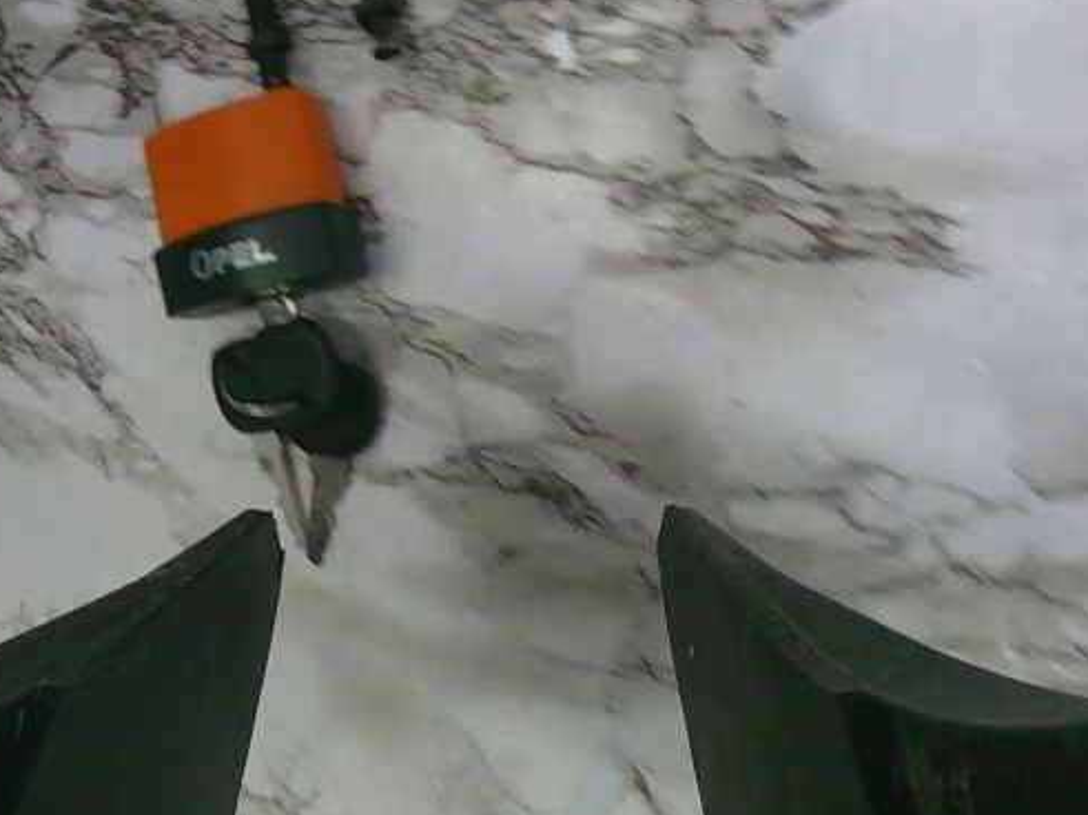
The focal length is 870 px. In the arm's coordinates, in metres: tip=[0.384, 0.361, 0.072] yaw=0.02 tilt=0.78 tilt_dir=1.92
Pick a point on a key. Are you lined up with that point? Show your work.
Key: at (333, 439)
Where the gripper would land if lowered vertically: (548, 470)
Offset right in the picture ≈ -0.050 m
Offset up in the picture ≈ 0.006 m
Picture right, in the arm's axes = (cos(yaw), sin(yaw)) = (cos(0.02), sin(0.02)) = (1.000, 0.020)
Picture up, in the arm's axes = (-sin(yaw), cos(yaw)) = (-0.020, 1.000)
Move = offset right * picture right + offset up * picture up = -0.050 * (1.000, 0.020) + 0.006 * (-0.020, 1.000) = (-0.050, 0.005) m
New position = tip + move = (0.384, 0.361) + (-0.050, 0.005) = (0.334, 0.366) m
Distance to move = sqrt((-0.050)^2 + 0.005^2) = 0.050 m
Lined up (within 0.02 m)? 0.050 >= 0.02, so no
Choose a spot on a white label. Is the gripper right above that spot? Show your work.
White label: at (244, 255)
Where the gripper would land if lowered vertically: (548, 470)
Offset right in the picture ≈ -0.059 m
Offset up in the picture ≈ 0.048 m
Picture right, in the arm's axes = (cos(yaw), sin(yaw)) = (cos(0.02), sin(0.02)) = (1.000, 0.020)
Picture up, in the arm's axes = (-sin(yaw), cos(yaw)) = (-0.020, 1.000)
Move = offset right * picture right + offset up * picture up = -0.059 * (1.000, 0.020) + 0.048 * (-0.020, 1.000) = (-0.060, 0.047) m
New position = tip + move = (0.384, 0.361) + (-0.060, 0.047) = (0.324, 0.408) m
Distance to move = sqrt((-0.060)^2 + 0.047^2) = 0.076 m
Lined up (within 0.02 m)? 0.076 >= 0.02, so no
